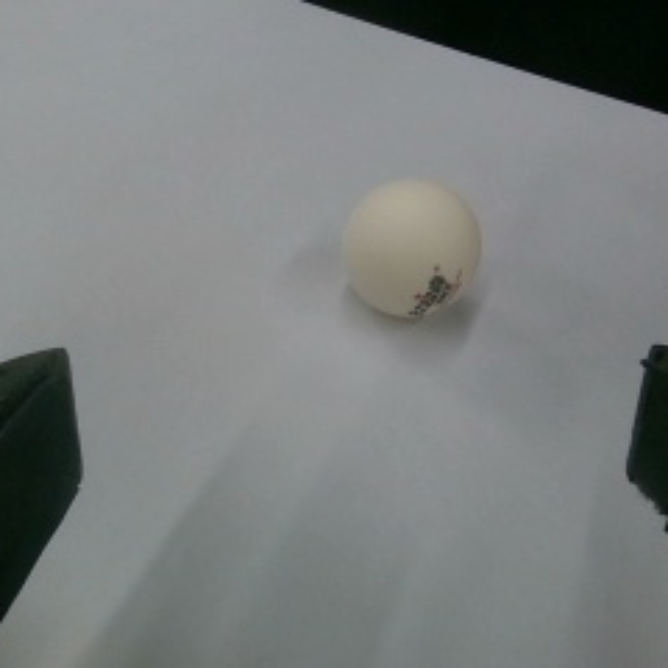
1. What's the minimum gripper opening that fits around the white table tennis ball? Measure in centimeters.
~3.8 centimeters
